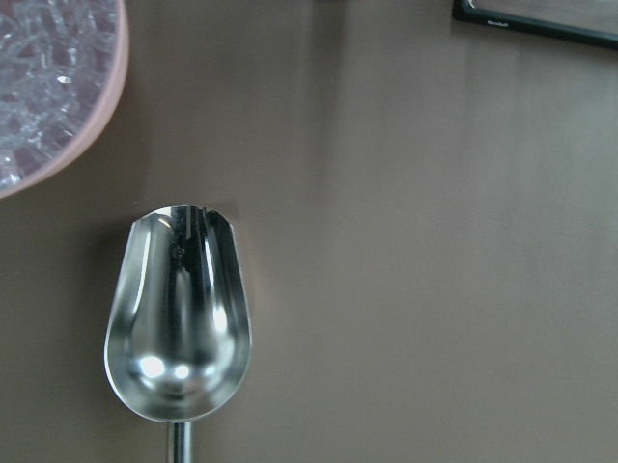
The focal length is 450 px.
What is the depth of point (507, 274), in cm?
36.0
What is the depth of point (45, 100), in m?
0.26
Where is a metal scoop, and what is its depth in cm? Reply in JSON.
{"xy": [179, 330], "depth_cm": 31.0}
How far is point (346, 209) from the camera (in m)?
0.34
